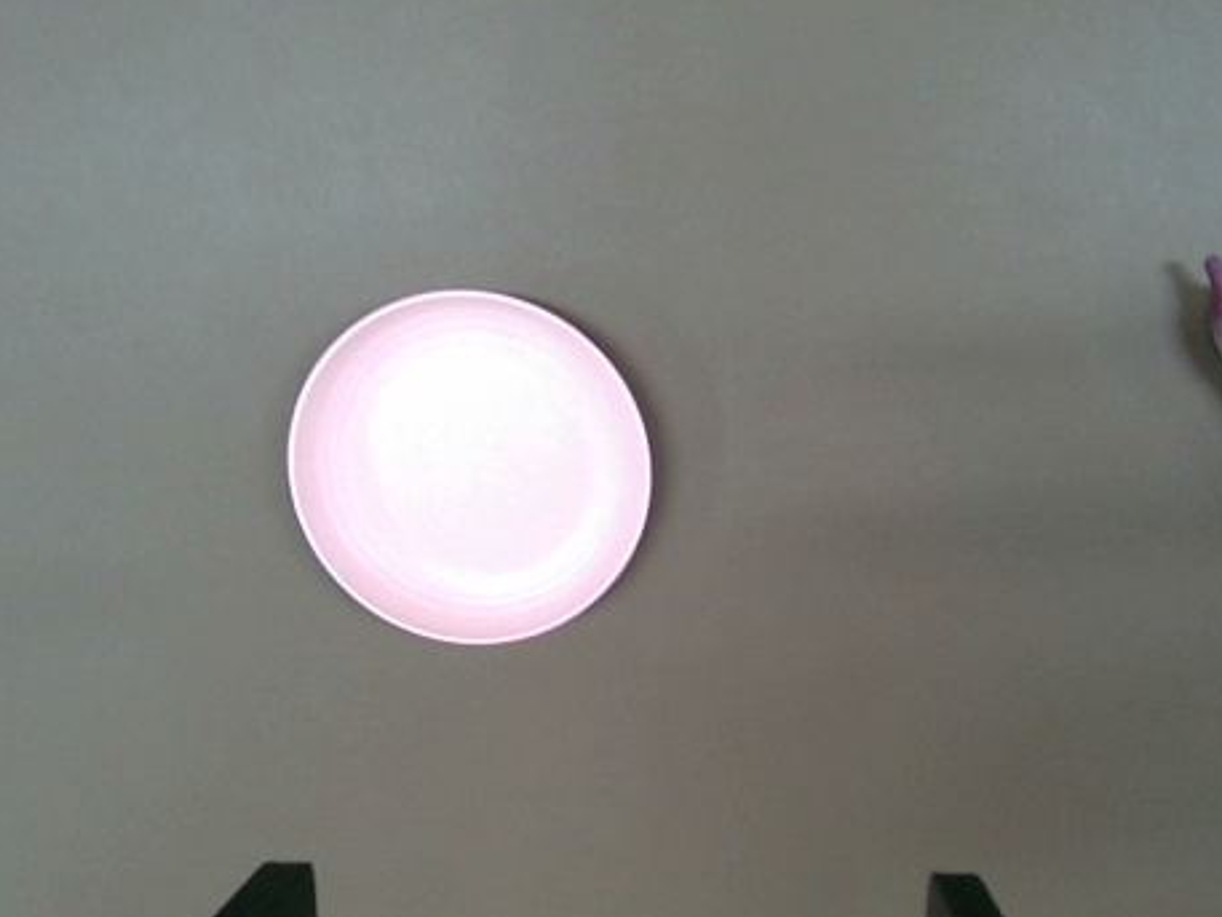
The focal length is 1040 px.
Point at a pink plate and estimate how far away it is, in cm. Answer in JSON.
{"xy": [469, 447], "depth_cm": 58.3}
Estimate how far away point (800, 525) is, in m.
0.608
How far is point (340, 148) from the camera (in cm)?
54.2
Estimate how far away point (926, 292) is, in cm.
57.2
